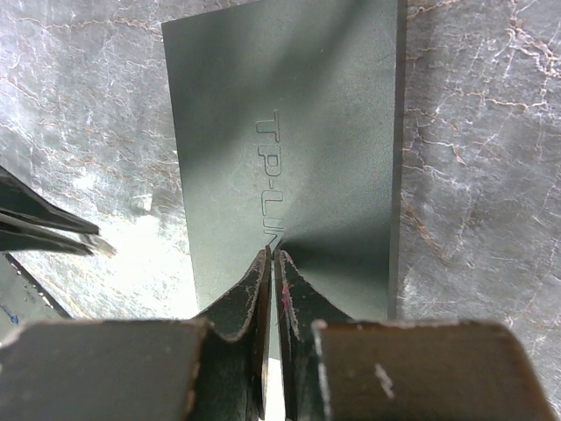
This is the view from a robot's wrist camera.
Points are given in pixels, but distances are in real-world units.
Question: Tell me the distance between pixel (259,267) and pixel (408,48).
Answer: 10.1 cm

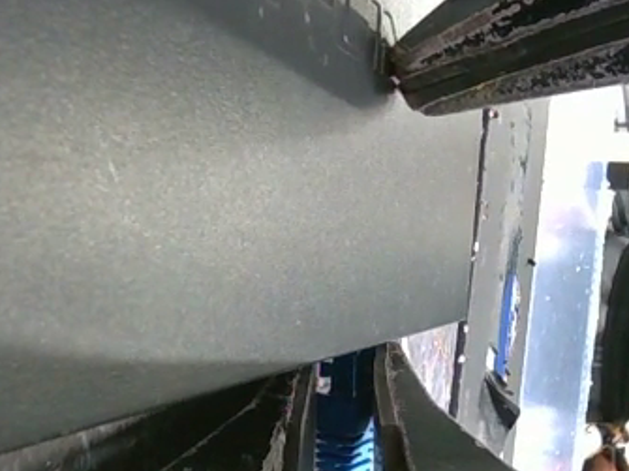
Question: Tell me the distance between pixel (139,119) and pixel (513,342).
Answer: 30.9 cm

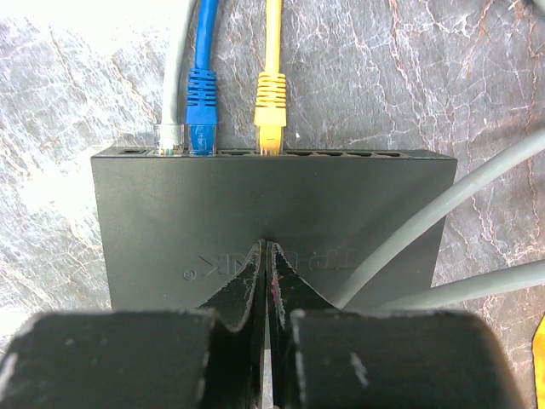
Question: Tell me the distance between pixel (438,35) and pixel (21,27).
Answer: 18.1 cm

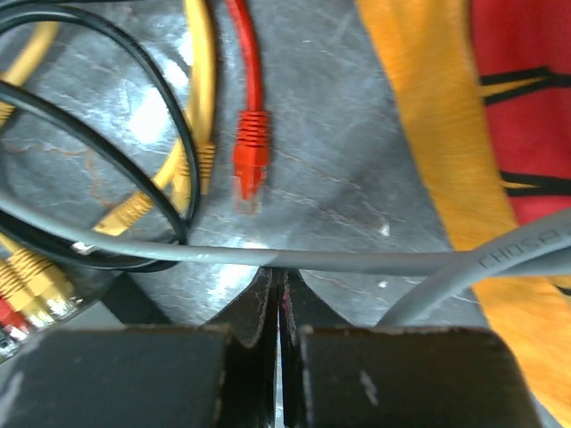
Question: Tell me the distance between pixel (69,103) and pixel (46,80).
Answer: 1.2 cm

